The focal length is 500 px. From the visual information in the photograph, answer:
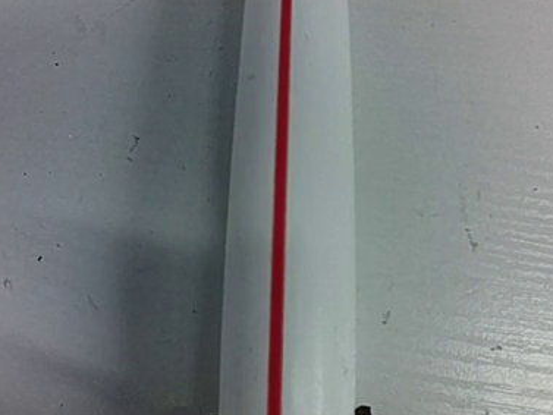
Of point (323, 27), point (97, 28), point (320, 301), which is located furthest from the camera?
point (97, 28)

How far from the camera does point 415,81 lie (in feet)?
0.389

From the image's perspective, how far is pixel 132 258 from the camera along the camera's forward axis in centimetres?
11.7

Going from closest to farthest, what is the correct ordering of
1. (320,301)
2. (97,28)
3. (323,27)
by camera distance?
(320,301) < (323,27) < (97,28)

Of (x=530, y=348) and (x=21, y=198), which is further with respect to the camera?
(x=21, y=198)

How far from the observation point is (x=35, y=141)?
0.439 ft

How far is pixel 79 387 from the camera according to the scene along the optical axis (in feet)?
0.360

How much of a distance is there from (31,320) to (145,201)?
0.145ft

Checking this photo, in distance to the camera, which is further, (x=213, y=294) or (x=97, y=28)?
(x=97, y=28)

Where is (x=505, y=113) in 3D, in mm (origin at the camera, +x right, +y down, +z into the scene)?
(56, -23, 112)

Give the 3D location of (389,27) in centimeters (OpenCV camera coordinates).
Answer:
(3.0, -4.8, 12.5)

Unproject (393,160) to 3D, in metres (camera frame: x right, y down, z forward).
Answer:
(0.027, -0.011, 0.113)

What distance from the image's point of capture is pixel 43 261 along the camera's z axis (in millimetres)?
122

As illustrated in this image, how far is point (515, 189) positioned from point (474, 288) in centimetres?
2.5

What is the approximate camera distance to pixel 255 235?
9.6cm

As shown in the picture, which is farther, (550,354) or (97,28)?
(97,28)

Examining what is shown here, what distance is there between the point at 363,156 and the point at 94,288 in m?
0.072

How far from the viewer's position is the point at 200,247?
0.378 feet

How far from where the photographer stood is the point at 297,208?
0.097 metres

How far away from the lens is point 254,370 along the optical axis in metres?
0.086

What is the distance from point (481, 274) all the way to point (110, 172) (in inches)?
3.71

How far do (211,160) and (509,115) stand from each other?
74mm
